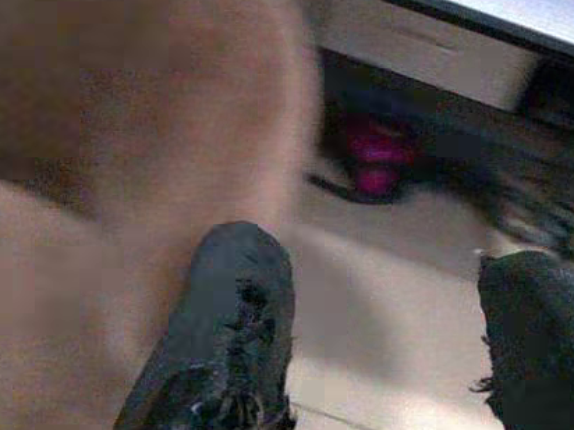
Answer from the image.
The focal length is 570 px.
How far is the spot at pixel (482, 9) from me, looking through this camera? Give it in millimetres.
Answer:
Depth: 760 millimetres.
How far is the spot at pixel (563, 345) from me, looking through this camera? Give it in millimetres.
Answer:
Depth: 65 millimetres.
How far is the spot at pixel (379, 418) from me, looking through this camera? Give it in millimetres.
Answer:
Depth: 1027 millimetres.
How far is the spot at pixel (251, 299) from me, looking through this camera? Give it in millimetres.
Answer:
Depth: 72 millimetres.
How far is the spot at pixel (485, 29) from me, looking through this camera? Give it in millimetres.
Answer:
Depth: 772 millimetres.
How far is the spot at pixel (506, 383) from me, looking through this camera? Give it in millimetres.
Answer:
Depth: 80 millimetres.
